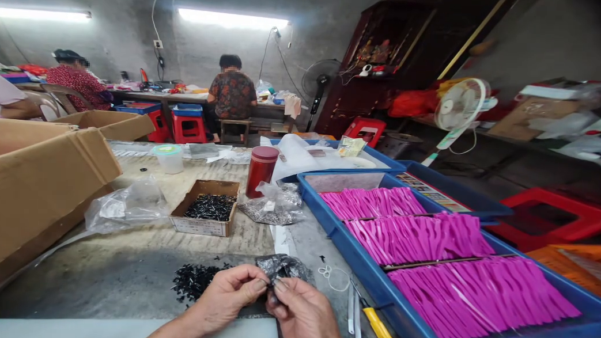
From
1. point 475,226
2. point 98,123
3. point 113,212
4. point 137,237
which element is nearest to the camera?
point 113,212

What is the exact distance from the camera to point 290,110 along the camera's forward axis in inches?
86.67

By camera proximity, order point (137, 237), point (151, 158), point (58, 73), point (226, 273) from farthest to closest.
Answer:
1. point (58, 73)
2. point (151, 158)
3. point (137, 237)
4. point (226, 273)

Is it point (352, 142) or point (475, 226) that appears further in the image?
point (352, 142)

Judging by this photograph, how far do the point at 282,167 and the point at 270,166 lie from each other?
0.135 metres

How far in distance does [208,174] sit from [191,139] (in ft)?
6.344

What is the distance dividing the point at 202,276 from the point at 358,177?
530mm

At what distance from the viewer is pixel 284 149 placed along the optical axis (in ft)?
2.261

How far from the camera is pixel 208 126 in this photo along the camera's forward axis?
2306 millimetres

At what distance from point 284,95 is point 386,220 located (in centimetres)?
217.2

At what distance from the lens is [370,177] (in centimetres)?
62.5

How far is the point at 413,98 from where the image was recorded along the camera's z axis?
2266 millimetres

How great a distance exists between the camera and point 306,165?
0.602 meters

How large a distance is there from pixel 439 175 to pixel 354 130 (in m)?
1.517

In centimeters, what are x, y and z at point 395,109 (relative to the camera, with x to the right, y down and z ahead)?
(96.7, -84.2, 237.7)

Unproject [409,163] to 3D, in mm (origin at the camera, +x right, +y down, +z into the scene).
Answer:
(535, -35, 1133)

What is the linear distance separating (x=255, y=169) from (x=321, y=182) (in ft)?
0.739

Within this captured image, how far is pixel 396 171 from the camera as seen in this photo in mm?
717

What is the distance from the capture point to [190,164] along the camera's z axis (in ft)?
1.863

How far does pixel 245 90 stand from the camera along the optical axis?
5.393 feet

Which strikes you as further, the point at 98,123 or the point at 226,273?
the point at 98,123

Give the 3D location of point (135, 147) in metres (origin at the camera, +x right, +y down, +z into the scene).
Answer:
(-0.661, -0.125, 0.587)

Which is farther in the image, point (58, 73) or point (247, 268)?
point (58, 73)
